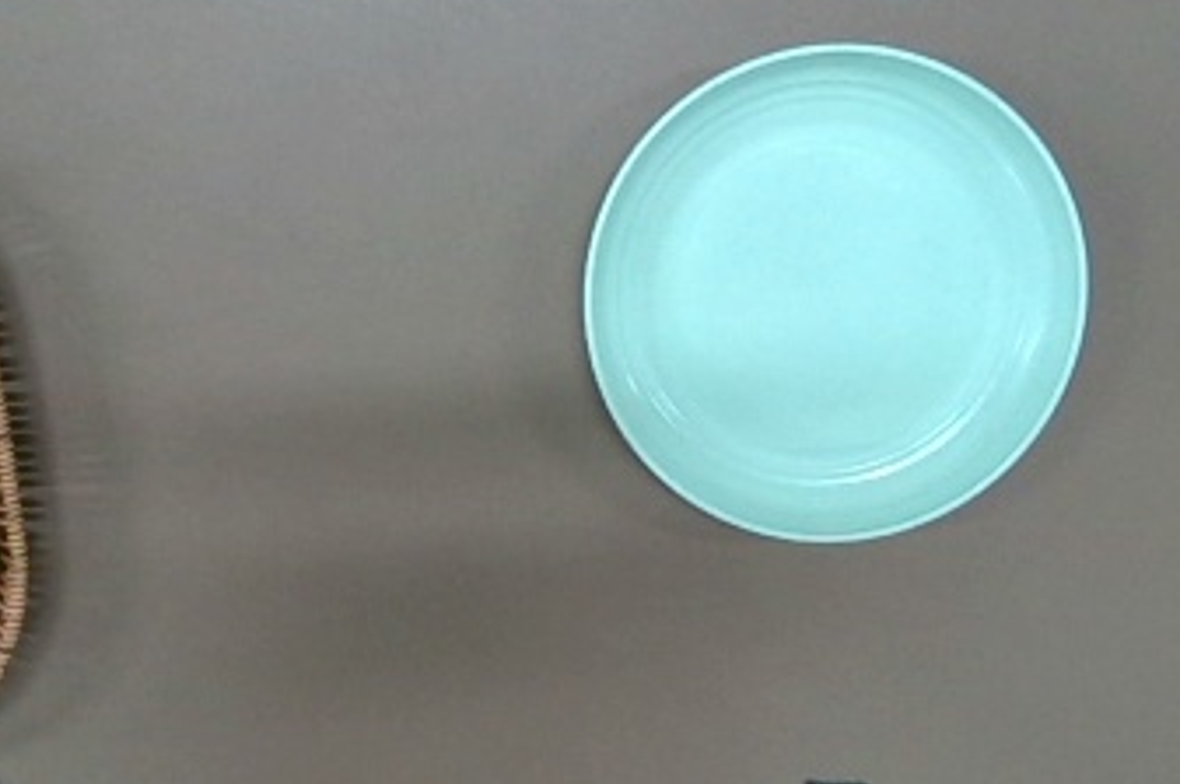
the pale mint-green plate - width ... 20 cm.
the pale mint-green plate depth from viewpoint ... 55 cm.
